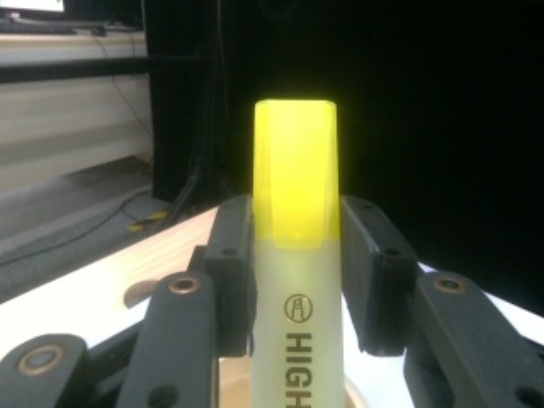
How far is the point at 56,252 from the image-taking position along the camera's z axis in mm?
1327

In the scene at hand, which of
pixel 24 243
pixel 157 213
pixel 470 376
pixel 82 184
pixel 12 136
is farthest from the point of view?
pixel 82 184

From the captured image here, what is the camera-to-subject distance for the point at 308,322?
0.086m

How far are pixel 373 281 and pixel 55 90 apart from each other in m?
1.468

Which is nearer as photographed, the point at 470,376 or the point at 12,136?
the point at 470,376

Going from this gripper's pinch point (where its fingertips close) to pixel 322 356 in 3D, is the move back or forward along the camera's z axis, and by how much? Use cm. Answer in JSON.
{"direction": "back", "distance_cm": 2.8}

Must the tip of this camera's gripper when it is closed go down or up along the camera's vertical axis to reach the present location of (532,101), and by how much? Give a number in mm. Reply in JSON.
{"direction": "up", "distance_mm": 158}

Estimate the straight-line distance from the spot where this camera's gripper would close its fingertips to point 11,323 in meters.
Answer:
0.330

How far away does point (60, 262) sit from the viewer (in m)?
1.291

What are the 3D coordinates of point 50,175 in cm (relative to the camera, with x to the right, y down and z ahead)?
(-83.7, -10.6, 135.1)

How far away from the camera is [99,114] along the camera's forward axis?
4.651 ft

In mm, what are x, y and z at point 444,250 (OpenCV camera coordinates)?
(325, 88, 704)

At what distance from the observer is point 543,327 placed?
0.378 m

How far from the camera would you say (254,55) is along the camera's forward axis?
3.484 ft

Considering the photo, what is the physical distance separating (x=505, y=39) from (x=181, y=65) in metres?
0.900

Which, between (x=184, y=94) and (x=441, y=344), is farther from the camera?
(x=184, y=94)

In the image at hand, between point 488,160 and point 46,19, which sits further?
point 46,19

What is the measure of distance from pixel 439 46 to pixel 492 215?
298 mm

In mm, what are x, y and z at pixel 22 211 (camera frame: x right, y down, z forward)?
(-1055, 33, 1511)

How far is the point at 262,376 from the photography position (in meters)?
0.085

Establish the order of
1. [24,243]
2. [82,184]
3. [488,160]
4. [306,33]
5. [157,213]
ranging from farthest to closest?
[82,184]
[157,213]
[24,243]
[306,33]
[488,160]

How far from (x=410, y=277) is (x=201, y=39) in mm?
1248

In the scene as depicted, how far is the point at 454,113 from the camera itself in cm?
63.3

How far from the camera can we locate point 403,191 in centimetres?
74.6

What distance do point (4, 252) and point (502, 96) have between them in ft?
5.038

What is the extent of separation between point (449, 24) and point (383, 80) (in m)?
0.151

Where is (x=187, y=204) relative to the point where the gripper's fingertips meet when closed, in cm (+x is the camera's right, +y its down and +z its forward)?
(-33.5, -0.3, 131.2)
